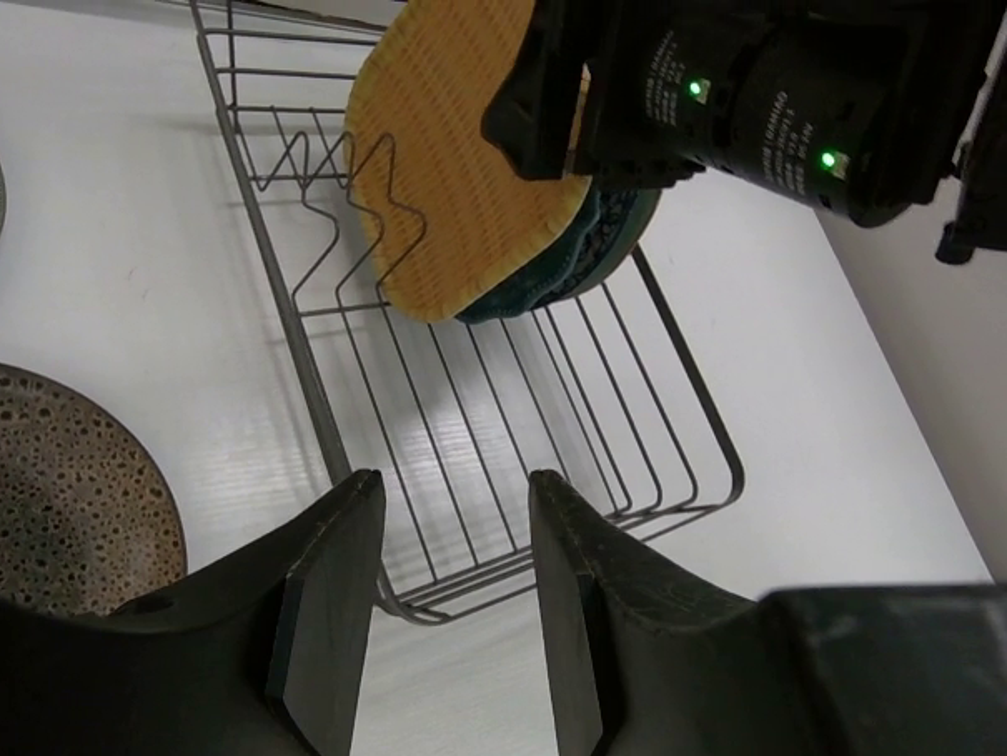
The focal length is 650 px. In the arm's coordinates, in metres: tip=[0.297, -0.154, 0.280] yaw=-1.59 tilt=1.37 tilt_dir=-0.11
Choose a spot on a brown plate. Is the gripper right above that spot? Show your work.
Brown plate: at (42, 482)
Where the gripper would land: (277, 628)
Error right in the image ~ -0.131 m
Error up in the image ~ 0.065 m
Image right, in the arm's axes = (cos(yaw), sin(yaw)) = (cos(-1.59), sin(-1.59)) = (-0.019, -1.000)
Image up, in the arm's axes = (-sin(yaw), cos(yaw)) = (1.000, -0.019)
Move = error right * image right + error up * image up = -0.131 * (-0.019, -1.000) + 0.065 * (1.000, -0.019) = (0.067, 0.130) m
Goal = tip + move = (0.297, -0.154) + (0.067, 0.130) = (0.364, -0.024) m
Distance to move = sqrt(0.067**2 + 0.130**2) = 0.146 m
Lined up (within 0.02 m)? 0.146 >= 0.02, so no
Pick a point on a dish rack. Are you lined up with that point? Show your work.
Dish rack: at (287, 332)
Where the gripper would land: (277, 628)
Error right in the image ~ -0.020 m
Error up in the image ~ 0.185 m
Image right, in the arm's axes = (cos(yaw), sin(yaw)) = (cos(-1.59), sin(-1.59)) = (-0.019, -1.000)
Image up, in the arm's axes = (-sin(yaw), cos(yaw)) = (1.000, -0.019)
Move = error right * image right + error up * image up = -0.020 * (-0.019, -1.000) + 0.185 * (1.000, -0.019) = (0.185, 0.016) m
Goal = tip + move = (0.297, -0.154) + (0.185, 0.016) = (0.482, -0.138) m
Distance to move = sqrt(0.185**2 + 0.016**2) = 0.186 m
Lined up (within 0.02 m)? 0.186 >= 0.02, so no
